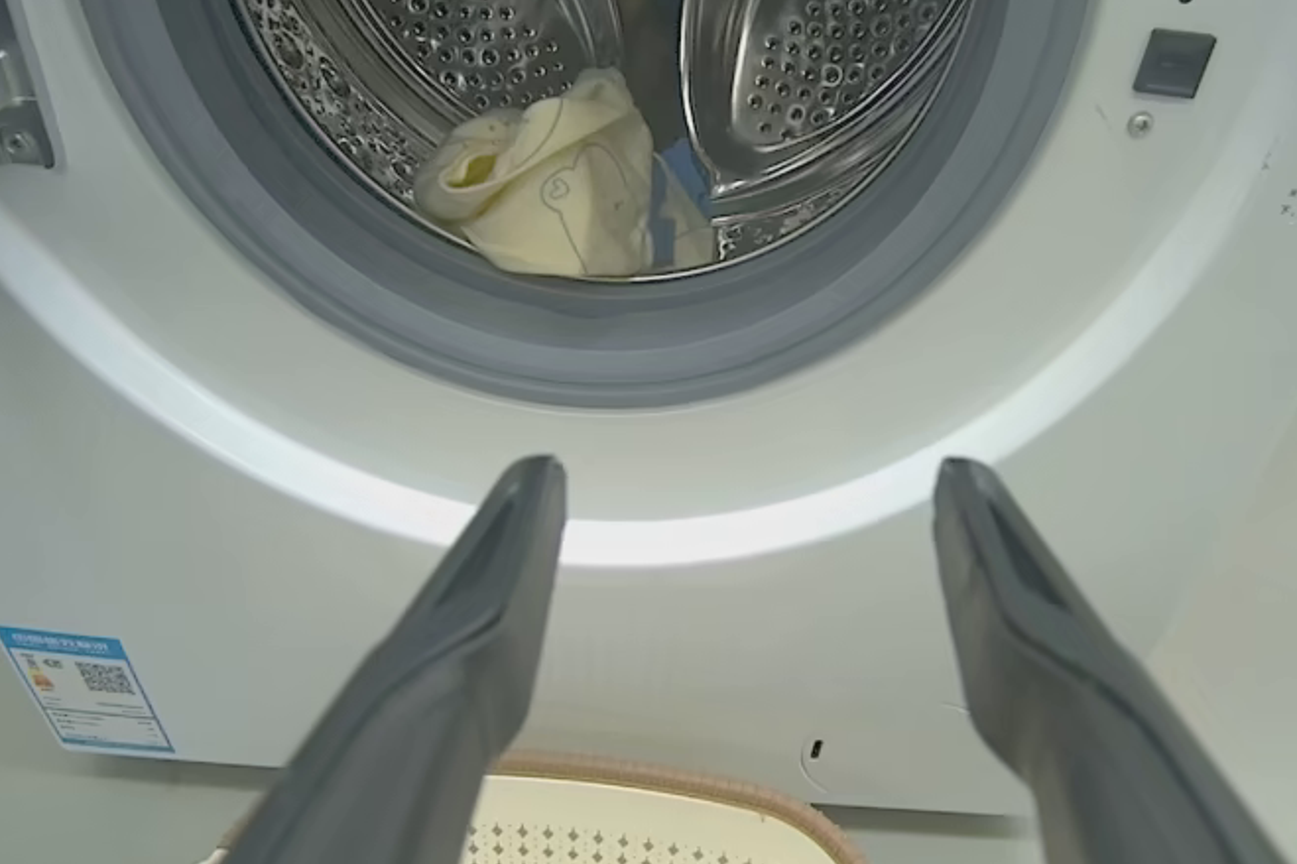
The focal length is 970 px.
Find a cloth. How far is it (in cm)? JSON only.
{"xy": [546, 184], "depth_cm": 42.2}
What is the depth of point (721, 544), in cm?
42.8
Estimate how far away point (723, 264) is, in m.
0.415
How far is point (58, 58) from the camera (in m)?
0.316
